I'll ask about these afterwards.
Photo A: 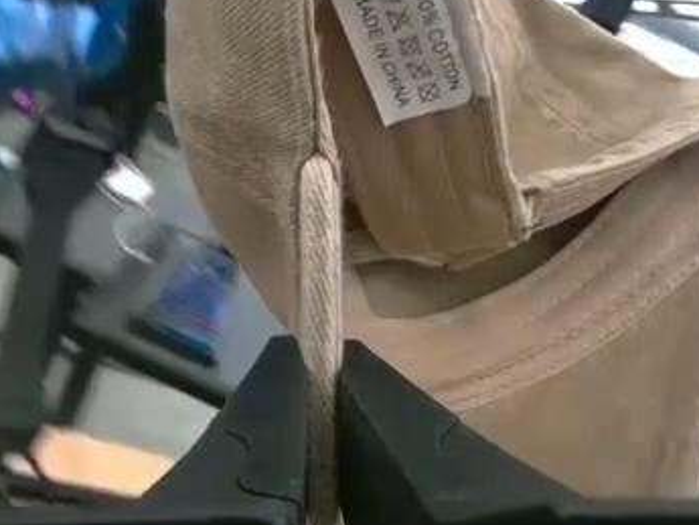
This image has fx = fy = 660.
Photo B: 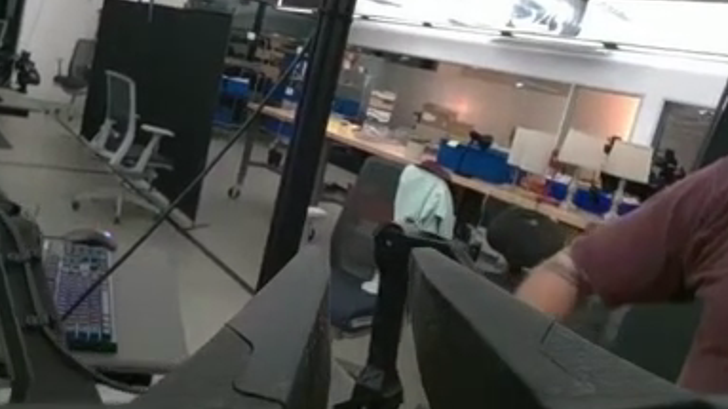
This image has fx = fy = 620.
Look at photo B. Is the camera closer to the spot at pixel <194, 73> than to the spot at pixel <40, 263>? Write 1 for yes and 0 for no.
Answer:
0
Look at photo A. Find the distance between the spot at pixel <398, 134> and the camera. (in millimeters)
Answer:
155 millimetres
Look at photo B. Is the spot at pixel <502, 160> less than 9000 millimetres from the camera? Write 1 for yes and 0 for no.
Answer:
1
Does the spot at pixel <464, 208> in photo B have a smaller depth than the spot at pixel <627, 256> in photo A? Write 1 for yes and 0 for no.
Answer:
0
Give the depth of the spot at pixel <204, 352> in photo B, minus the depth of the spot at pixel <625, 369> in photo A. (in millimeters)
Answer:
-101 millimetres
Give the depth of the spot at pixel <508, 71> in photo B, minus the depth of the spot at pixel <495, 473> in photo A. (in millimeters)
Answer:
5463 millimetres
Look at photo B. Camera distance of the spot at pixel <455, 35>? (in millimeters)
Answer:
5591 millimetres
